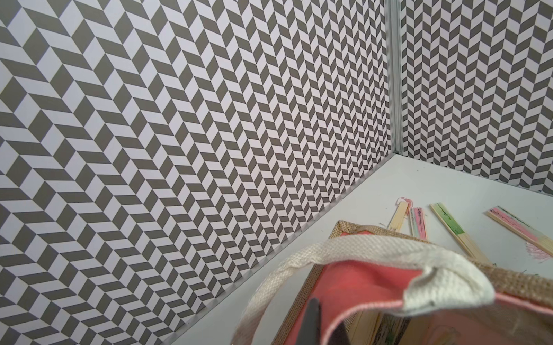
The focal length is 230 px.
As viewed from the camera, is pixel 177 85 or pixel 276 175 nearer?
pixel 177 85

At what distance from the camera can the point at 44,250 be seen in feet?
1.31

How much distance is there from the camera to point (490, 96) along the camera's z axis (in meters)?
0.54

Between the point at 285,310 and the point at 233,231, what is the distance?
19.9cm

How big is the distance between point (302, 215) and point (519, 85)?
62.7 cm

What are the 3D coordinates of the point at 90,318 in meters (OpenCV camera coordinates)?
(-0.320, 0.239, 0.455)

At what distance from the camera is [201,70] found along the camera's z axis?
44.0 centimetres

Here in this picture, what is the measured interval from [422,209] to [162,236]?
606 millimetres

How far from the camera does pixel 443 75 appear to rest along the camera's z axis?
2.011 ft

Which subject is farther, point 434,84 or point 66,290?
point 434,84

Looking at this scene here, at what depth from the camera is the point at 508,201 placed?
499 millimetres

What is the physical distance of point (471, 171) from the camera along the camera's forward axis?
0.67 m

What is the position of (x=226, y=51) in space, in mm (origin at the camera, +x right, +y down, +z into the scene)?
(-89, -213, 453)

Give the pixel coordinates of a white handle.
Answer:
(372, 253)

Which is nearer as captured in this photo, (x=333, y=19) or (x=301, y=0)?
(x=301, y=0)

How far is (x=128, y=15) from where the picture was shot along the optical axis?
0.37 metres

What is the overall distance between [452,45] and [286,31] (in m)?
0.45

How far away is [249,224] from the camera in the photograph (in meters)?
0.59
